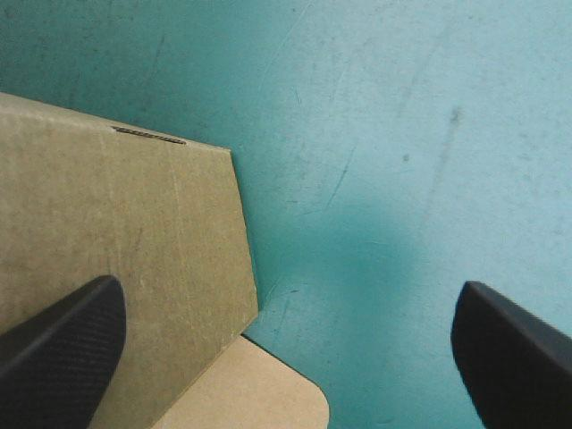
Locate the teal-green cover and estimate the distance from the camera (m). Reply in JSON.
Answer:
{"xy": [402, 134], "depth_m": 0.270}

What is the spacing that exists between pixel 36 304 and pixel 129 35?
241 mm

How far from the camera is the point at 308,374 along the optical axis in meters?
0.27

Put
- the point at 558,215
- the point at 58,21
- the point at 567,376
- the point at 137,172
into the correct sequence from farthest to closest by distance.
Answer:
1. the point at 58,21
2. the point at 558,215
3. the point at 137,172
4. the point at 567,376

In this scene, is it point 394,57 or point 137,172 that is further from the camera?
point 394,57

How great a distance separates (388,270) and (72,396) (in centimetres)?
20.3

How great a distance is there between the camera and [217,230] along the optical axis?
0.23m

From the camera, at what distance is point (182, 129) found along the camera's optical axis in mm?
291

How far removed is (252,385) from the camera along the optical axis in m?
0.28

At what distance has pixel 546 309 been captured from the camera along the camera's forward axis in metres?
0.25

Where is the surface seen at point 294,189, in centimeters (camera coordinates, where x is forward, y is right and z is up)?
(27.9, 0.6, 0.2)

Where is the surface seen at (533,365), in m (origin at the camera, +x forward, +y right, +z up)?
(0.088, 0.049, -0.034)

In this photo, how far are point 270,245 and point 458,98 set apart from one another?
5.71 inches

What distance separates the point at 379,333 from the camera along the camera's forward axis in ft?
0.88

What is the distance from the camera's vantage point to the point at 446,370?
0.26 meters

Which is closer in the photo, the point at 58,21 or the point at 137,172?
the point at 137,172

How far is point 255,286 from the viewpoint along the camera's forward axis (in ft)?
0.92

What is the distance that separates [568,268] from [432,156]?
0.10 meters
